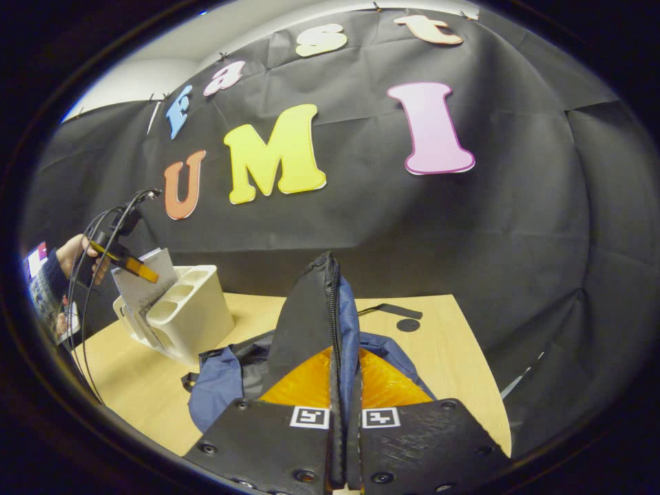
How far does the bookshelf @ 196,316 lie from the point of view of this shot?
approx. 16.1 inches
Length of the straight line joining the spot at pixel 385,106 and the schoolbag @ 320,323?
approx. 23.4 inches
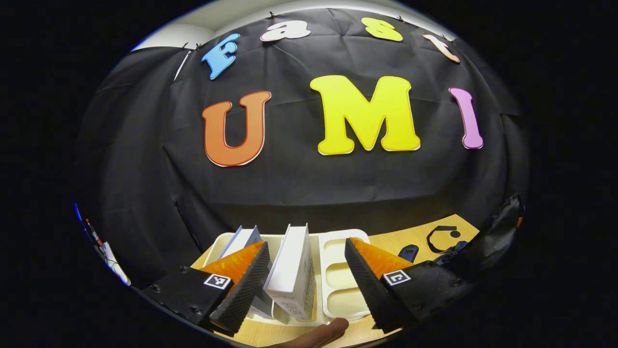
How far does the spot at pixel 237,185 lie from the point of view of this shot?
approx. 19.5 inches
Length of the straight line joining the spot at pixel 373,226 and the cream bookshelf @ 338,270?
approx. 12.5 inches
